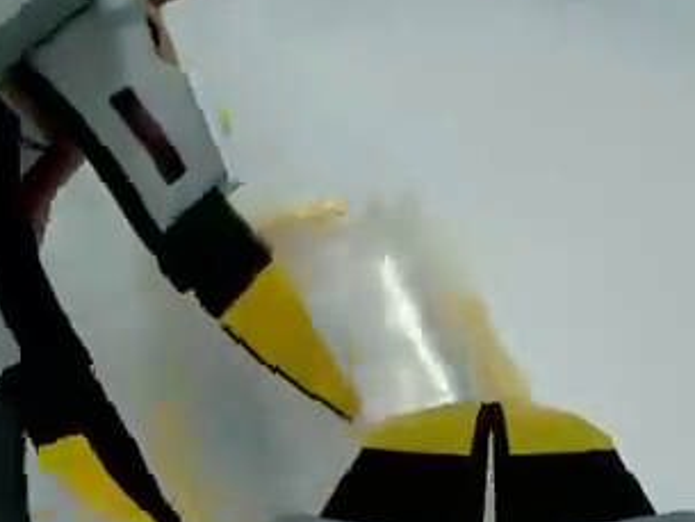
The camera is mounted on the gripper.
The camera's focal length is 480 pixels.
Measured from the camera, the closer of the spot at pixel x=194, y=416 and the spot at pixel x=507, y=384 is the spot at pixel x=507, y=384.
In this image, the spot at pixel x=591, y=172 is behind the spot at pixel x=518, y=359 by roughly 1.8 in.
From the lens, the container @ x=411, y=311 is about 9.3 in away.
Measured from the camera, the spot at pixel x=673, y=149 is 9.7 in away.
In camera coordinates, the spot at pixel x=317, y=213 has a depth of 11.3 in.
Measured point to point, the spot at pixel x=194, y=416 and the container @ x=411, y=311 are 5.0 in apart.
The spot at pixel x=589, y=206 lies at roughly 9.5 in from the camera.
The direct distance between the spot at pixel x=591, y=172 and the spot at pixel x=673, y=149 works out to 2.5 in.
